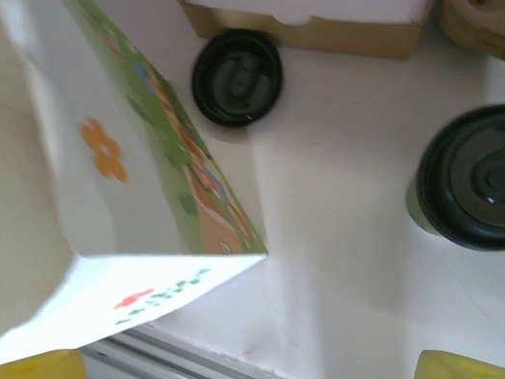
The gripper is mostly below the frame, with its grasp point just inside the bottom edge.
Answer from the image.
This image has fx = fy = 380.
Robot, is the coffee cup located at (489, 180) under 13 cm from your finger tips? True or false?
false
